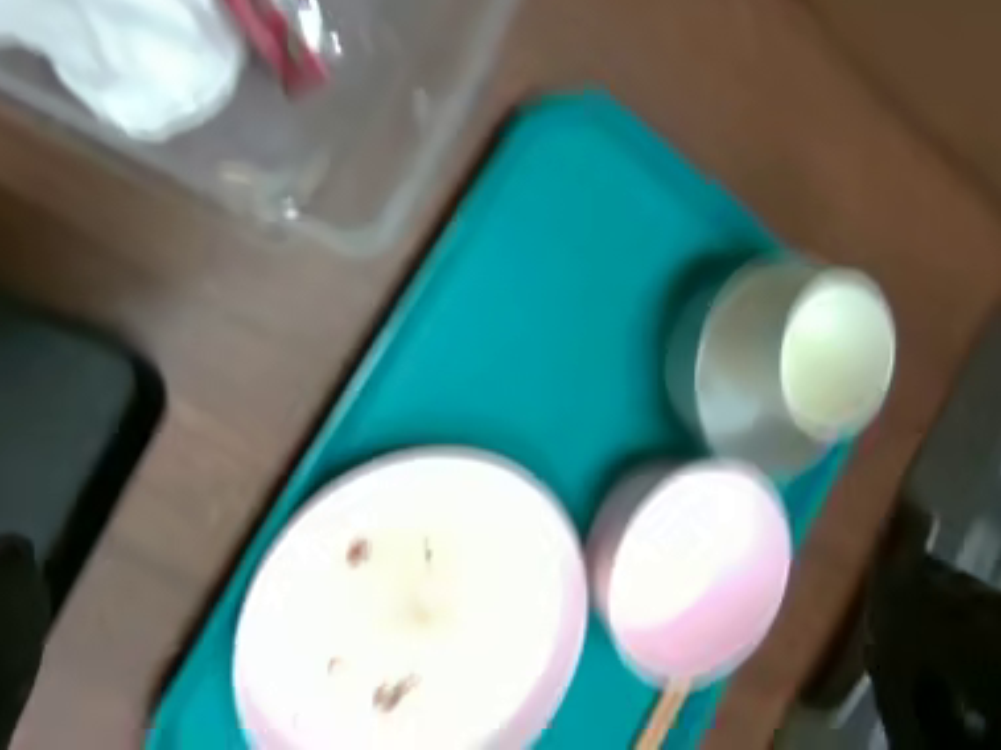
From where the picture was taken, the cup seen at (783, 339) is about 41.3 cm away.
The real width of the cup seen at (783, 339) is roughly 11.7 cm.
